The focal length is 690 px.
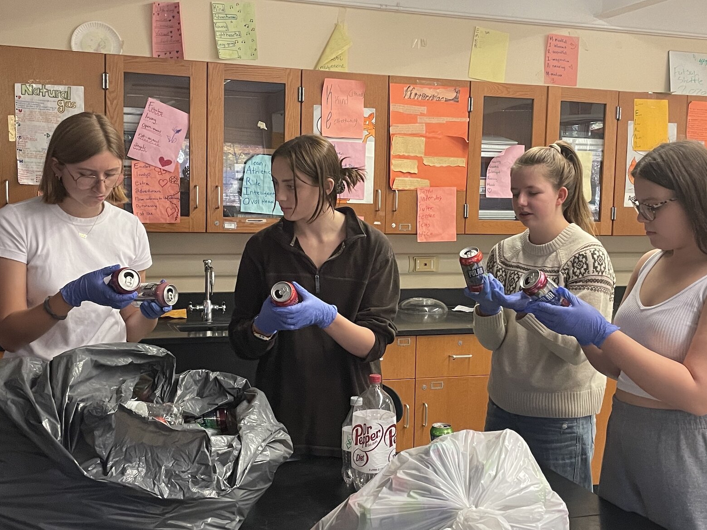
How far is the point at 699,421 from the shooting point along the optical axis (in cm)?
136

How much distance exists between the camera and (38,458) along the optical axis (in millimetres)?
1099

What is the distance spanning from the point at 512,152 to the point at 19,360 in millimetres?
2694

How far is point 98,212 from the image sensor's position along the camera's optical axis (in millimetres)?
1815

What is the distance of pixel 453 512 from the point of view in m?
0.95

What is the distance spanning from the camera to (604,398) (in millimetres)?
3342

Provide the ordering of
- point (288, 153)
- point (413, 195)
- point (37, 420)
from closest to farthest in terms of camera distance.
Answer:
1. point (37, 420)
2. point (288, 153)
3. point (413, 195)

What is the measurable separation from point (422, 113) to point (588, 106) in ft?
2.93

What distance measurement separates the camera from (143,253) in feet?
6.25

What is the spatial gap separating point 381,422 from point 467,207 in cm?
219

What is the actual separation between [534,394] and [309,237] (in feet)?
2.44

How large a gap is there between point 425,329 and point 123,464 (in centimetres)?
209

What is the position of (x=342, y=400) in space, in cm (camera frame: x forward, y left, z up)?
(172, 3, -34)

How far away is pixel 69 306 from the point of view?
158 centimetres

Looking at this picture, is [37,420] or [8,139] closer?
[37,420]

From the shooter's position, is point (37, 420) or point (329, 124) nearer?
point (37, 420)

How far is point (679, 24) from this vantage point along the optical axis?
388cm

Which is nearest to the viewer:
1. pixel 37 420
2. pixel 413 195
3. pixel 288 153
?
pixel 37 420

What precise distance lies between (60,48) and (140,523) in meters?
2.64

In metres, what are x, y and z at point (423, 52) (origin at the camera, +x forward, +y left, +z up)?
(3.56, -0.36, 1.09)

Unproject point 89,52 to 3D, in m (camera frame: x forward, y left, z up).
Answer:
(3.02, 1.15, 0.93)

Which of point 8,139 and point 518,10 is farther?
point 518,10

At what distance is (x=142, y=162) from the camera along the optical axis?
2954 millimetres
